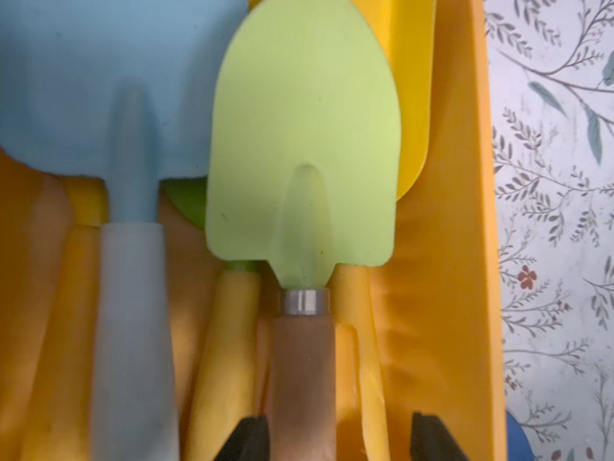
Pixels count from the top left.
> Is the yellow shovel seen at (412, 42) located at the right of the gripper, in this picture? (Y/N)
Y
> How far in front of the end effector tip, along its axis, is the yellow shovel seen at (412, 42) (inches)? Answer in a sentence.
The forward distance from the fingertips along the gripper's axis to the yellow shovel seen at (412, 42) is 3.5in.
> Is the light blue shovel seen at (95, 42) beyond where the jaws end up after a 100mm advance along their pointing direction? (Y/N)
N
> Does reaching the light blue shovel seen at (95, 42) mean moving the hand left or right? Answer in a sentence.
Compared with the jaws, the light blue shovel seen at (95, 42) is off to the left.
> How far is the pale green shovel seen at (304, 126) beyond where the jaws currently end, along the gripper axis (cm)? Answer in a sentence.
In the pointing direction, the distance still to close between the jaws and the pale green shovel seen at (304, 126) is 6.9cm.
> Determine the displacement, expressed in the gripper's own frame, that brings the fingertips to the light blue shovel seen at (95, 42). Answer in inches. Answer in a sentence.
The fingertips will meet the light blue shovel seen at (95, 42) after a gripper-frame move of 2.9in left, 3.3in up and 2.5in forward.
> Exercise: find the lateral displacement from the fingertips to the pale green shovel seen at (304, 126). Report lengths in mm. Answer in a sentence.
The lateral shift required before the jaws line up with the pale green shovel seen at (304, 126) is 10mm left.
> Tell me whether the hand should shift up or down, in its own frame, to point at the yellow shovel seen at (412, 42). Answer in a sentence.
For pointing at the yellow shovel seen at (412, 42), the required vertical shift in gripper coordinates is up.
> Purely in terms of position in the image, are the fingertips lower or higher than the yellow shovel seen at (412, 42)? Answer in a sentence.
In the image, the fingertips appear lower than the yellow shovel seen at (412, 42).
